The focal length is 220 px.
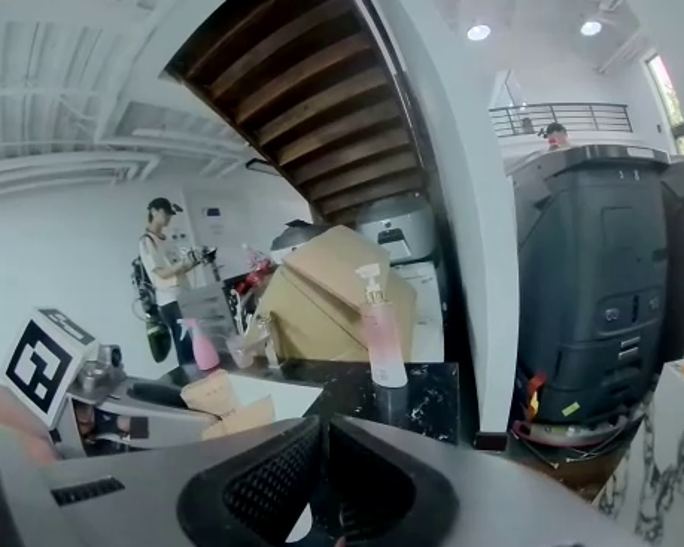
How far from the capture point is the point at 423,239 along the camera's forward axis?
4.768ft

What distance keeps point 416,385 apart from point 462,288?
1.399m

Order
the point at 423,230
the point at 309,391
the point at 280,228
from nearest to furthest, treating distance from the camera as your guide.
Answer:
the point at 309,391
the point at 423,230
the point at 280,228

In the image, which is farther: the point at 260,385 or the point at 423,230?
the point at 423,230

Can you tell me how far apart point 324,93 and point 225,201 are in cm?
212.9

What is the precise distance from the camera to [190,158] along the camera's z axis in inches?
99.26

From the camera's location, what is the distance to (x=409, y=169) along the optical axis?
2181 millimetres

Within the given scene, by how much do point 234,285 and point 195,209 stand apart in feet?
7.500

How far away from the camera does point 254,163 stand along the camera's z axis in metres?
2.830

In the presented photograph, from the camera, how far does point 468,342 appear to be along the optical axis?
1.261 meters

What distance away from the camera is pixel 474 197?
59.1cm

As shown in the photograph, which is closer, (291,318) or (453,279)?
(291,318)

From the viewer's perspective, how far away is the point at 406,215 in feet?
4.740

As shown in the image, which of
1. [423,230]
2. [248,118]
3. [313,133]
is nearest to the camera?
[423,230]

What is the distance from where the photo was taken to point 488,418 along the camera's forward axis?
0.653 m

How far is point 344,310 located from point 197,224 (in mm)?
2835

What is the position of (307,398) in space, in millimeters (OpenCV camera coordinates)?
(-77, 285, 461)

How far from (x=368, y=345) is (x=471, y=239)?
629 mm

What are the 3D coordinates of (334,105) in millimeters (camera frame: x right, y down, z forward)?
(-43, -1321, 1584)

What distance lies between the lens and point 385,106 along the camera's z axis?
1.648 m

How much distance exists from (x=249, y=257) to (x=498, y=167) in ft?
4.072

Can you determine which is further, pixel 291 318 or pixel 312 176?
pixel 312 176

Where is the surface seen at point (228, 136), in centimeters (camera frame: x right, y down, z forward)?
(-129.8, -165.4, 231.4)
